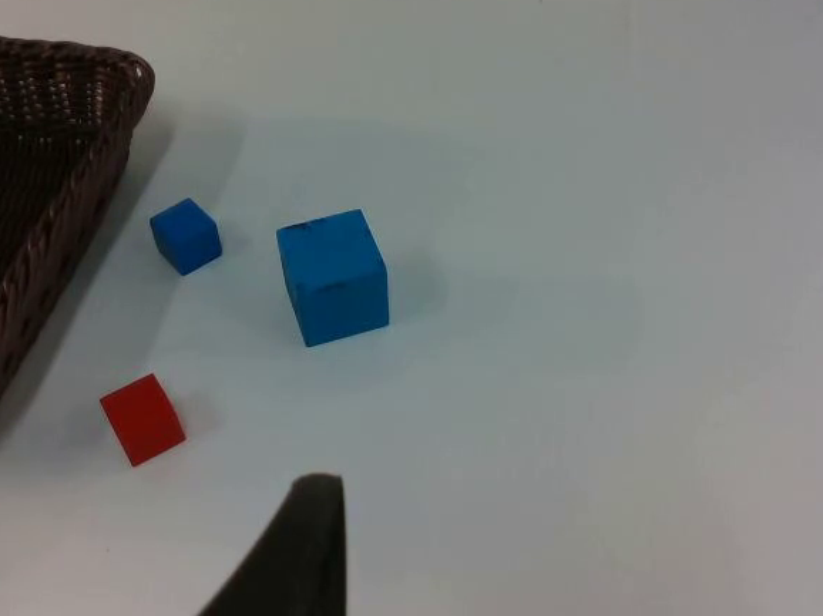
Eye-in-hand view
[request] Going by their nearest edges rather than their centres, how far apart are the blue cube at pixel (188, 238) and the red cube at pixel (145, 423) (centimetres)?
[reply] 9.4 centimetres
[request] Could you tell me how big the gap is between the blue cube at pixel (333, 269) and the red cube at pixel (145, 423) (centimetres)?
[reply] 7.8 centimetres
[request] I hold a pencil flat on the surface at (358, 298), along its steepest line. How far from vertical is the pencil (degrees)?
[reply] 2°
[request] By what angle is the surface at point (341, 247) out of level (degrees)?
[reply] 0°
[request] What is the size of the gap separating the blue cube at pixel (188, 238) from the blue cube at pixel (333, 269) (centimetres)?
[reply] 5.4 centimetres
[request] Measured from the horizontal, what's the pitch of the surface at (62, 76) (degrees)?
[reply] 72°
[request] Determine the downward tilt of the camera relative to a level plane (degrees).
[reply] 50°
